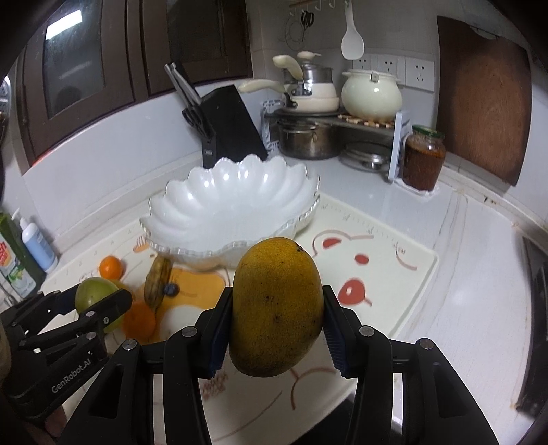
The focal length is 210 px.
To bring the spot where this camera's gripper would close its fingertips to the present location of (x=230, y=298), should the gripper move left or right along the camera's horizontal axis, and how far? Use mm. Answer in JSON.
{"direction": "left", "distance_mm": 25}

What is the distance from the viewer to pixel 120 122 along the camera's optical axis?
1.152ft

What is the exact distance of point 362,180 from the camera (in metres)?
0.459

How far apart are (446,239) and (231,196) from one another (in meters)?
0.418

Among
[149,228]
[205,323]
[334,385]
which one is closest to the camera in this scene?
[205,323]

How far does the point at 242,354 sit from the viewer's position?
0.083 meters

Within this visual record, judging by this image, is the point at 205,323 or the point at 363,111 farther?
the point at 363,111

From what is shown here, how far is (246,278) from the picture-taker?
10.1cm

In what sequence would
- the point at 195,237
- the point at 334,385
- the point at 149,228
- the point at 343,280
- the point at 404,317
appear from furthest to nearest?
the point at 195,237
the point at 149,228
the point at 343,280
the point at 404,317
the point at 334,385

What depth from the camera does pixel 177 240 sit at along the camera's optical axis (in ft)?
1.035

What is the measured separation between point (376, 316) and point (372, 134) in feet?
1.838

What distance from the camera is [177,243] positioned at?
12.16 inches

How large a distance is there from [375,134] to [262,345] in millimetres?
663

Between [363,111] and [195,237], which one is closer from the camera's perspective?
[195,237]

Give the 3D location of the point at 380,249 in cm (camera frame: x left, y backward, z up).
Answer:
(-15.2, -28.6, -2.0)

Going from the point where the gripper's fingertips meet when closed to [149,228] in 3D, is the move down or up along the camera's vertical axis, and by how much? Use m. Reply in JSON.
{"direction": "up", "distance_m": 0.046}

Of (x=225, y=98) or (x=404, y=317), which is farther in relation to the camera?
(x=225, y=98)

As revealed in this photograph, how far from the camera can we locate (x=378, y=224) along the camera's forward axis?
1.077ft

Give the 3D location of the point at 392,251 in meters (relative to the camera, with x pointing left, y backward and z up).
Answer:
(-0.170, -0.278, -0.024)

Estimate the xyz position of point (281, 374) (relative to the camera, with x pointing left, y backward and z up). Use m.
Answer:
(-0.004, -0.171, -0.134)

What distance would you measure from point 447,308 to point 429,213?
224 millimetres

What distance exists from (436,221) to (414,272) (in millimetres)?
160

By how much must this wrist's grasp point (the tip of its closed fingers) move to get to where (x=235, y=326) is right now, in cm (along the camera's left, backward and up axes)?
(2.0, 3.9, -0.6)

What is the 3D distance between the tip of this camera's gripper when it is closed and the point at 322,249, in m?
0.179

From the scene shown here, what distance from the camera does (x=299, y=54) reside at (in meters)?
0.424

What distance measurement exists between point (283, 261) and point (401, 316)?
0.189m

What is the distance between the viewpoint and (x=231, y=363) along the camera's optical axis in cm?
18.2
